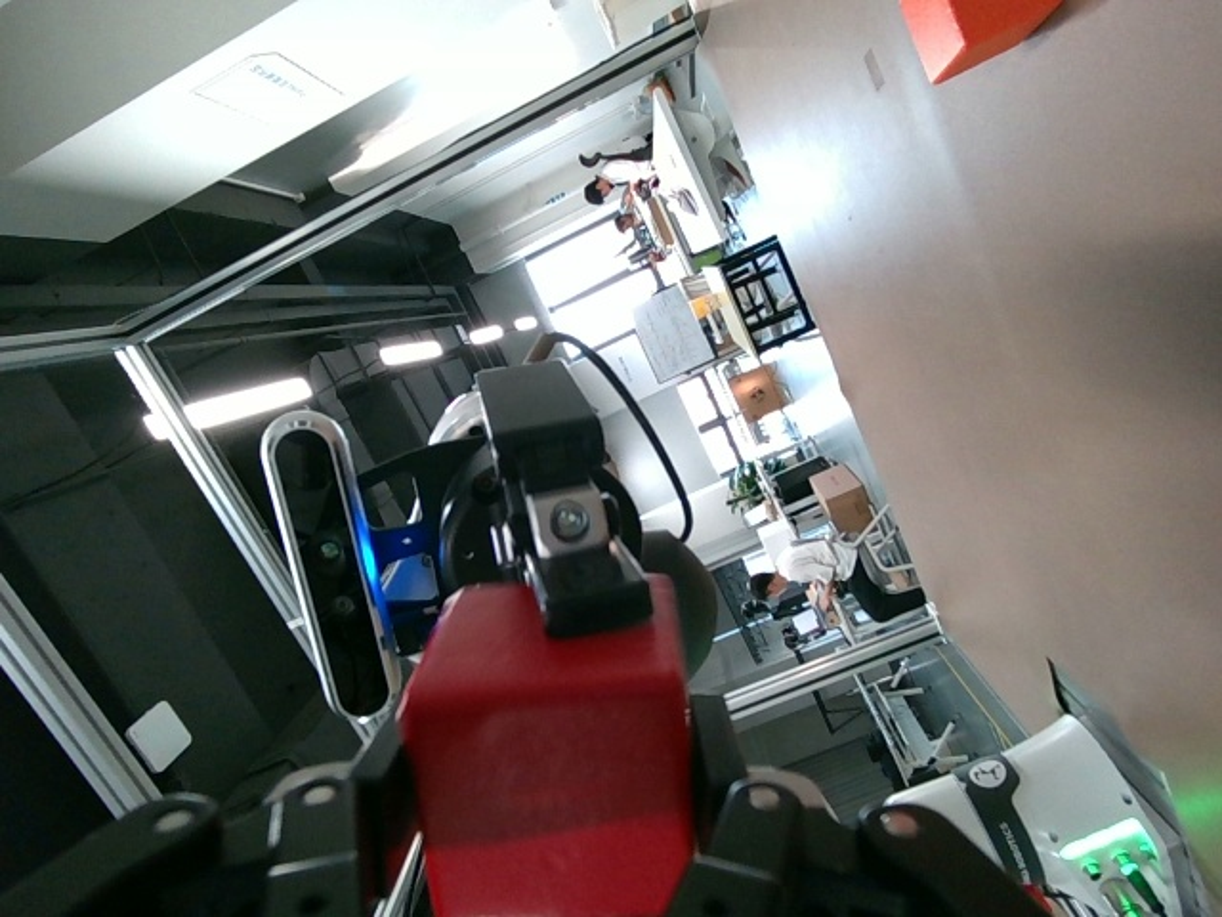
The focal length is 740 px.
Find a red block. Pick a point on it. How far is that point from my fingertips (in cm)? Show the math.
Where the fingertips would meet: pixel (567, 730), depth ≈ 16.4 cm
Red block: pixel (548, 746), depth ≈ 12.8 cm
Ahead = object depth - fingertip depth = 12.8 - 16.4 = -3.6 cm
Right of the fingertips ≈ -0.1 cm
Down from the fingertips ≈ -1.0 cm
Distance = √(ahead² + right² + down²) = √((-3.6)² + (-0.1)² + (-1.0)²) = 3.7 cm
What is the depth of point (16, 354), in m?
1.31
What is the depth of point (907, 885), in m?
0.10
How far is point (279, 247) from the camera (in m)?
1.47
